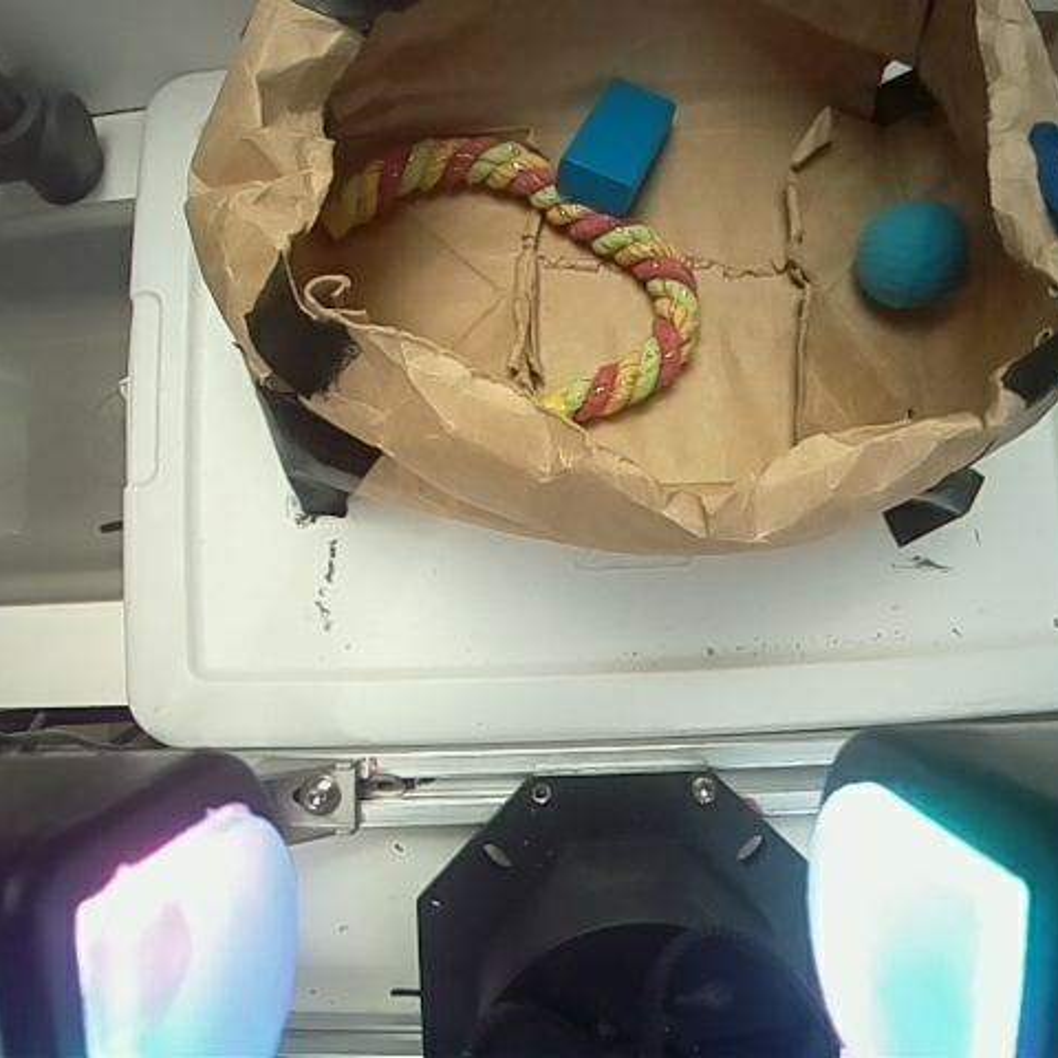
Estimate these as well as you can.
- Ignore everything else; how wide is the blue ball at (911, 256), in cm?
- Roughly 4.0 cm.
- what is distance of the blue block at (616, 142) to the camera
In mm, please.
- The depth is 272 mm.
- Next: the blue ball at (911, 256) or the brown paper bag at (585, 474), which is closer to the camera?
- The brown paper bag is the nearer one.
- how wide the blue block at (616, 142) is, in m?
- Around 0.031 m across.
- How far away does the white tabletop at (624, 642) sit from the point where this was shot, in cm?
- 27.9 cm or so.
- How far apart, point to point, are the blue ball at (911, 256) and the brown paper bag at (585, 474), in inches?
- Roughly 7.2 in.
